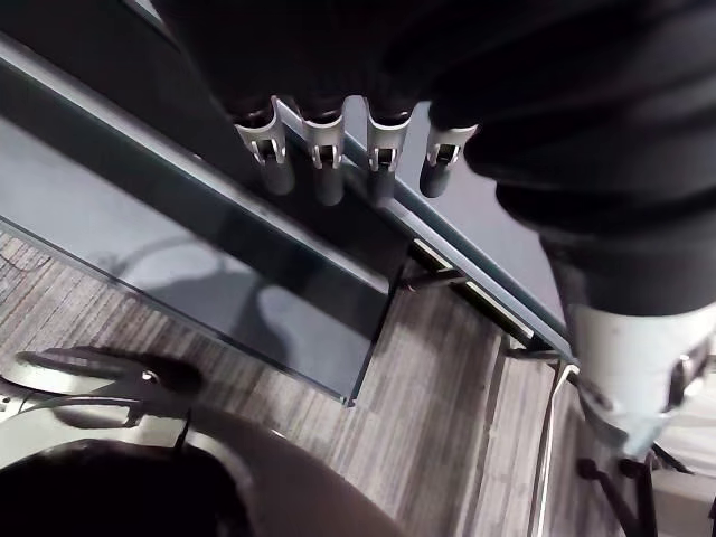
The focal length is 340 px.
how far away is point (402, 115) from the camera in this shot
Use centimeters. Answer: about 10.8 cm
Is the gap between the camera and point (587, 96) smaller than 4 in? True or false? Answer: true
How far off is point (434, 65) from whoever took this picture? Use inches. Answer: about 2.5 in
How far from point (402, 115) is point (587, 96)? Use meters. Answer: about 0.066 m
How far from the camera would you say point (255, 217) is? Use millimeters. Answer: about 503 mm
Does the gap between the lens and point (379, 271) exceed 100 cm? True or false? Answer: false
